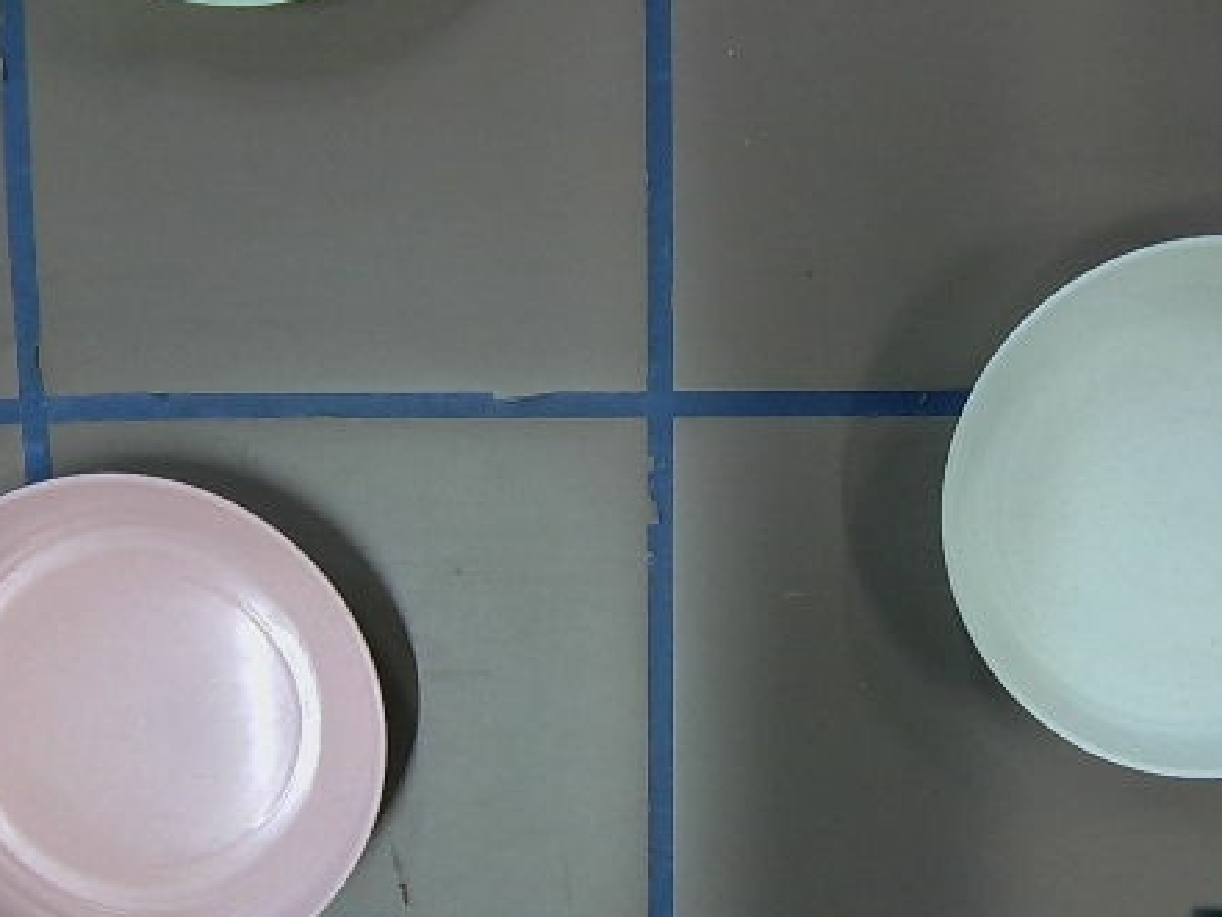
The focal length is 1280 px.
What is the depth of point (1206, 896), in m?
0.517
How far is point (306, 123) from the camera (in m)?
0.489
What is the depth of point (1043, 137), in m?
0.489
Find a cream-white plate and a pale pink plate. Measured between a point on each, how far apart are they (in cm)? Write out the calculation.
Cream-white plate: pixel (1217, 466), depth ≈ 49.4 cm
Pale pink plate: pixel (120, 702), depth ≈ 51.0 cm
Offset across the image ≈ 43.9 cm
Depth offset = 51.0 - 49.4 = 1.6 cm
Distance = sqrt(offset across the image^2 + depth offset^2) = sqrt(43.9^2 + 1.6^2) = 43.9 cm
